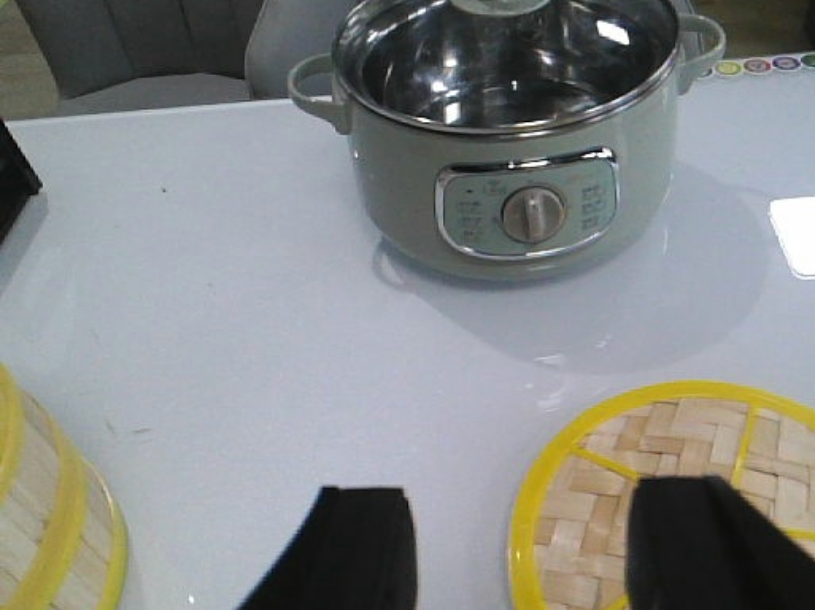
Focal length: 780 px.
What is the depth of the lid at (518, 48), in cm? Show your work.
True span: about 23.3 cm
Edge pixels: (334, 48), (677, 48)
Apparent span = 677 - 334 = 343 px
Depth = focal length * true span / apparent span = 780 * 23.3 / 343 = 53.0 cm
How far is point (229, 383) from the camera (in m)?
0.532
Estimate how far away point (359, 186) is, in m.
0.573
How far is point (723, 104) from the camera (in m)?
0.725
